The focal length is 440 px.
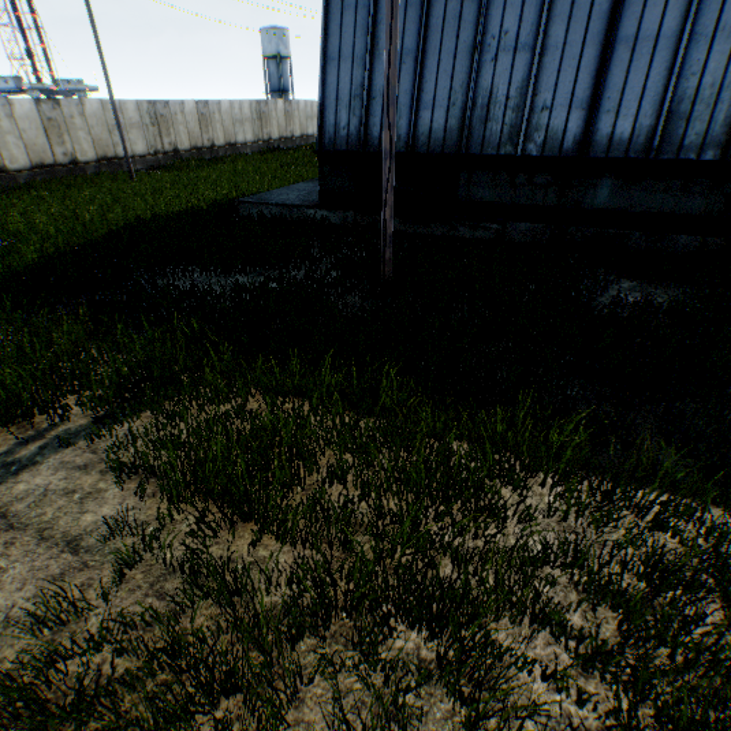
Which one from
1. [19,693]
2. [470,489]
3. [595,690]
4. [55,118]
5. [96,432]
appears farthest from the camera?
[55,118]

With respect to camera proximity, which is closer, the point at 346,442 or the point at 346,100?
the point at 346,442

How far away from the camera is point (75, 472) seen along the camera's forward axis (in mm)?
4629

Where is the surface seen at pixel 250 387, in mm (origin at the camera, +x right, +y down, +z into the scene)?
(-1501, 300, 5657)

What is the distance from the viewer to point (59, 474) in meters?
4.59

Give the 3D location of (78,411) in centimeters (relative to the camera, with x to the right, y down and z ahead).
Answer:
(-373, 62, 558)

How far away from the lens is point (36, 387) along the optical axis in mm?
5624

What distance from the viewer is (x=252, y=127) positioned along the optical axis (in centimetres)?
3548

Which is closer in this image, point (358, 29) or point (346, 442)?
point (346, 442)

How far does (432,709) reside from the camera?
9.07ft

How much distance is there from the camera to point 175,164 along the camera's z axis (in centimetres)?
2694

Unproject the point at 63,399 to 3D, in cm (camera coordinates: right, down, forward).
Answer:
(-409, 48, 582)

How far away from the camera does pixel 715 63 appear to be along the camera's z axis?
957cm

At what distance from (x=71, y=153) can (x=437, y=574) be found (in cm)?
2847

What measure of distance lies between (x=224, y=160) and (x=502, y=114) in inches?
958

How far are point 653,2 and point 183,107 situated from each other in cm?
2802

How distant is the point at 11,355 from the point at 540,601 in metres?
7.29

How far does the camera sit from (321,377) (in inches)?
223

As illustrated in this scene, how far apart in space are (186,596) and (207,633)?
1.03ft

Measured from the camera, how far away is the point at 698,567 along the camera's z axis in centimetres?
337

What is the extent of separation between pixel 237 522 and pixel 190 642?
1108 mm

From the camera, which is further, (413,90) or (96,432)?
(413,90)

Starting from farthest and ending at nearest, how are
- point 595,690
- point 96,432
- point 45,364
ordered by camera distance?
point 45,364 > point 96,432 > point 595,690
